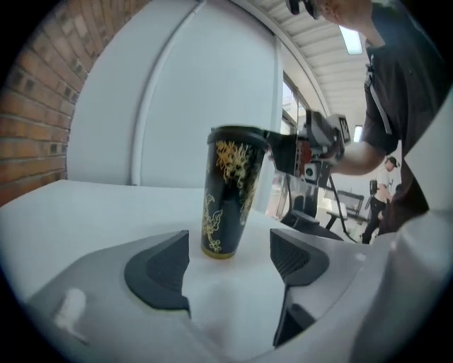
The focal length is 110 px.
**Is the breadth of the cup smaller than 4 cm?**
Nope.

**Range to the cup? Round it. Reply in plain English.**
The cup sits about 11 cm away.

